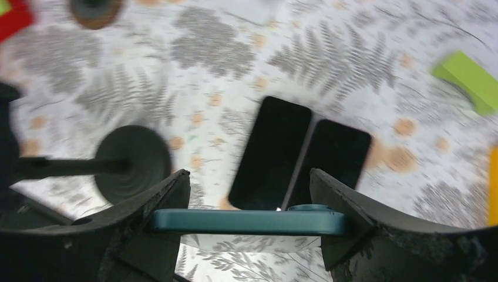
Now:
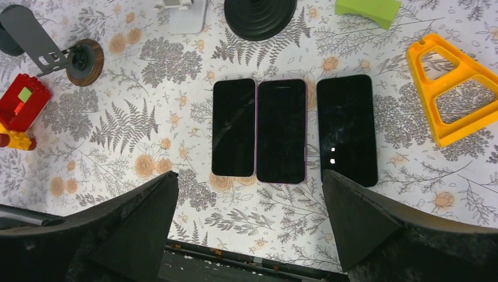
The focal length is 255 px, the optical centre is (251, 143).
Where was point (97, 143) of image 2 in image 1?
[85, 107]
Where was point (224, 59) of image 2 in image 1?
[283, 71]
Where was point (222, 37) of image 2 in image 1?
[288, 44]
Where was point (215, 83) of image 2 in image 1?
[265, 97]
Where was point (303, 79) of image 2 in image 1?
[370, 134]
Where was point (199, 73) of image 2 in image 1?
[247, 75]
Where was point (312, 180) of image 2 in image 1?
hidden
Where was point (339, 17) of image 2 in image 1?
[433, 80]
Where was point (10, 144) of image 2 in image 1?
out of view
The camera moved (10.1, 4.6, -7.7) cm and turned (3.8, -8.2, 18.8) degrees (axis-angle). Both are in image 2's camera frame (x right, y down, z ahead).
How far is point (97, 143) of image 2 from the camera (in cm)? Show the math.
Match in image 1: (85, 107)
Lens distortion: small
Corrected for the turn = (85, 107) rotated by (-3.8, 8.2, -18.8) degrees = (133, 171)
Shift in x = 133 - 97 = 36 px
Pixels from centre = 133 - 251 = -118 px
Depth = (focal length * move right - pixels from centre * move ahead) / shift = (255 * 10.1 - (-118) * (-7.7)) / 36 = (2575.5 - 908.6) / 36 = 1666.9 / 36 = 46.3 cm
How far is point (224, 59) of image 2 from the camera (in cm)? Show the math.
Match in image 1: (283, 71)
Lens distortion: small
Corrected for the turn = (283, 71) rotated by (-3.8, 8.2, -18.8) degrees = (297, 75)
Shift in x = 297 - 224 = 73 px
Pixels from centre = 297 - 251 = 46 px
Depth = (focal length * move right - pixels from centre * move ahead) / shift = (255 * 10.1 - 46 * (-7.7)) / 73 = (2575.5 - (-354.2)) / 73 = 2929.7 / 73 = 40.1 cm
